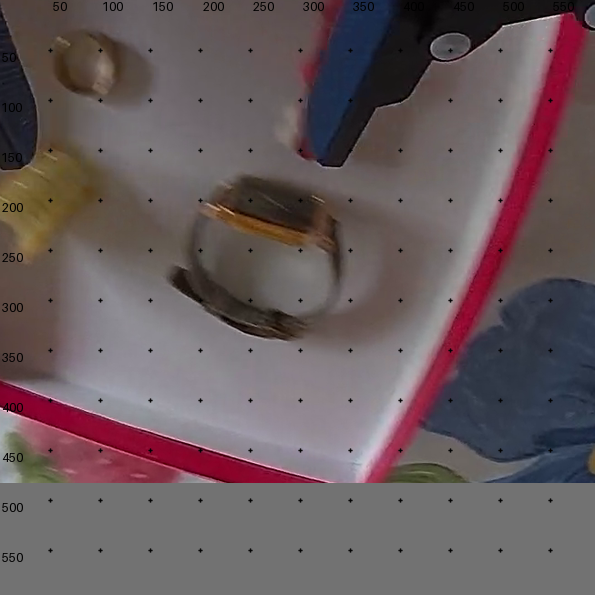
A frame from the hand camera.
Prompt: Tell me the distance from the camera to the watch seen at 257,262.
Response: 21.0 centimetres.

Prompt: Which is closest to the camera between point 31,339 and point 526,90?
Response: Point 526,90.

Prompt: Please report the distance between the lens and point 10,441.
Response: 29.8 centimetres.

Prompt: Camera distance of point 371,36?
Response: 8.2 centimetres.

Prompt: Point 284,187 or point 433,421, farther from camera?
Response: Point 433,421.

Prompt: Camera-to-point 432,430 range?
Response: 25.1 centimetres.

